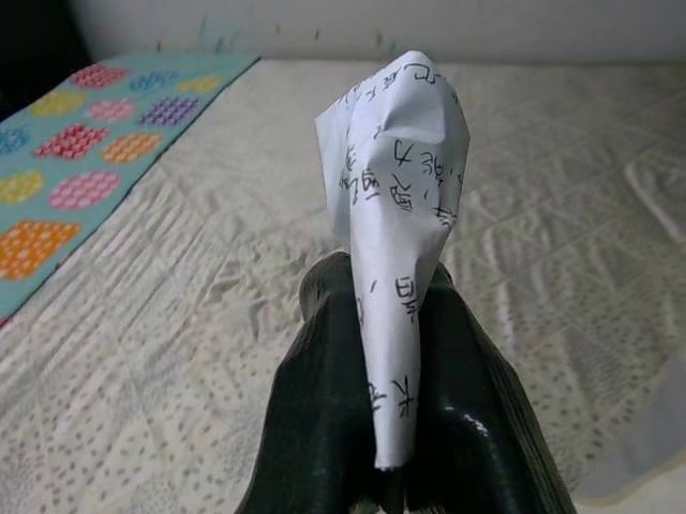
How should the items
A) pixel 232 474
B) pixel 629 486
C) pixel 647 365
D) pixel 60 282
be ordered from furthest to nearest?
pixel 60 282
pixel 647 365
pixel 232 474
pixel 629 486

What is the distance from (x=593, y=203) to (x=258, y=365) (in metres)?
0.612

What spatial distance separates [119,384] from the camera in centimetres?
51.9

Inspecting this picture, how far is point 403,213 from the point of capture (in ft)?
0.215

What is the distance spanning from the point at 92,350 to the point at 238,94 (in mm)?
788

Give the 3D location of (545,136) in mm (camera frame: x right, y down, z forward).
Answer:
(421, -249, 903)

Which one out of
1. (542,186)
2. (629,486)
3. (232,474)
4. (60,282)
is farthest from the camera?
(542,186)

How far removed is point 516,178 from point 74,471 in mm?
785

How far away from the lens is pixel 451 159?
0.245 feet

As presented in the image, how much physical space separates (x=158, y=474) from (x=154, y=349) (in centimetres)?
16.2

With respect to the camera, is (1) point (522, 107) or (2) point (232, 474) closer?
(2) point (232, 474)

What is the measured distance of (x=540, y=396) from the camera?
484 mm

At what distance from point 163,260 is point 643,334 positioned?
67.9 centimetres

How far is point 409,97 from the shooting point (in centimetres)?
7.4

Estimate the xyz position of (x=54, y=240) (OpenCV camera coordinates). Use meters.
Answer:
(-0.493, -0.026, 0.733)

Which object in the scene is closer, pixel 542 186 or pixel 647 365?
pixel 647 365

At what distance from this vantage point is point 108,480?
44.0cm

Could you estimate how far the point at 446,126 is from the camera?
76 millimetres

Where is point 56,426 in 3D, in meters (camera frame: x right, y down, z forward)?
(-0.323, 0.192, 0.485)

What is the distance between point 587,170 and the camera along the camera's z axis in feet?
2.655

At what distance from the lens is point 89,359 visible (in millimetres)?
549

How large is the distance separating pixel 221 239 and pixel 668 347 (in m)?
0.639

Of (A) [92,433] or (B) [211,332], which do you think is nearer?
(A) [92,433]
